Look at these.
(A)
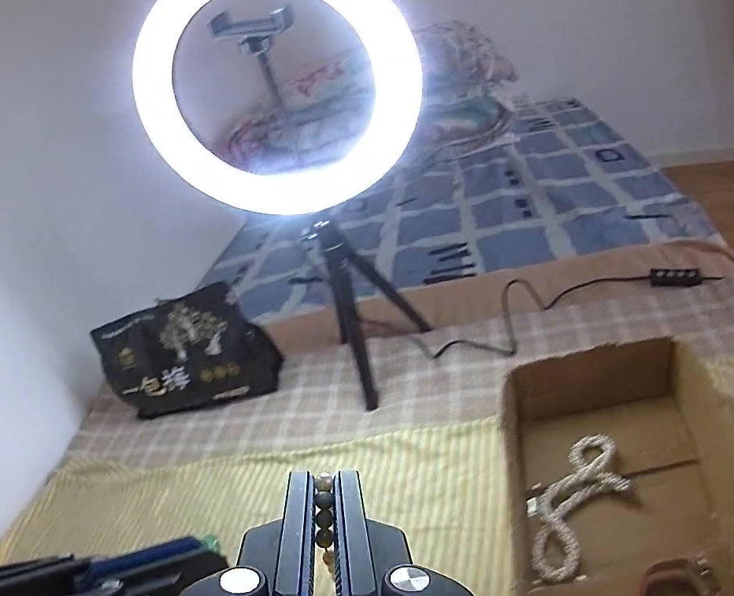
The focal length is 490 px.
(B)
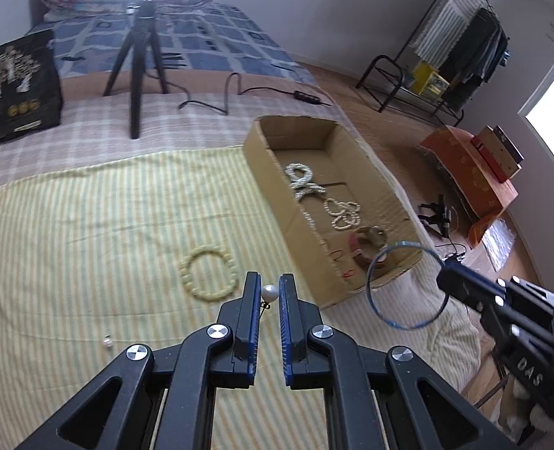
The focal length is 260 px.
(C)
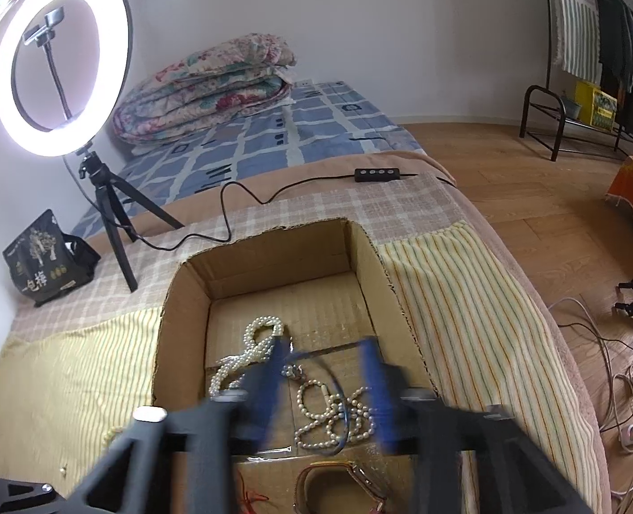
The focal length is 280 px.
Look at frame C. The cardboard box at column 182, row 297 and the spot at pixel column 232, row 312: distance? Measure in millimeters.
54
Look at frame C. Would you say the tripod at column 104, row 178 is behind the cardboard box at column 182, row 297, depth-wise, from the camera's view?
yes
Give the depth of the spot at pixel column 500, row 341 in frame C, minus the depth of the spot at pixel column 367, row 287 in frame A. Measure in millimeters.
-574
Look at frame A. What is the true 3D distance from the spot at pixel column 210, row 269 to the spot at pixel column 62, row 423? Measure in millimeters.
552
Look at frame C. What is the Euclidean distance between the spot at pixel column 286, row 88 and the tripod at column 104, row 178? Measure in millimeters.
811
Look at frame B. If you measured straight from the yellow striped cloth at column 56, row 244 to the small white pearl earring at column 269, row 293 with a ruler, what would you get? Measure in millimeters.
235
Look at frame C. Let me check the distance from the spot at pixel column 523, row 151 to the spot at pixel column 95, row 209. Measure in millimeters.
1919
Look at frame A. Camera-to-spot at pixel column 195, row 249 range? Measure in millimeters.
1086
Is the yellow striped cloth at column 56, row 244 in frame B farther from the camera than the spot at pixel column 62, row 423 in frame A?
no
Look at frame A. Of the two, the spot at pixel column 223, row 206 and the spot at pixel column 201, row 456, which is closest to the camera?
spot at pixel column 201, row 456
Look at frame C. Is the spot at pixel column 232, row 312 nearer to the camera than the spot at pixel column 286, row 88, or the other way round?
spot at pixel column 232, row 312
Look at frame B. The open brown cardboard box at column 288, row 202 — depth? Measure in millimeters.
286
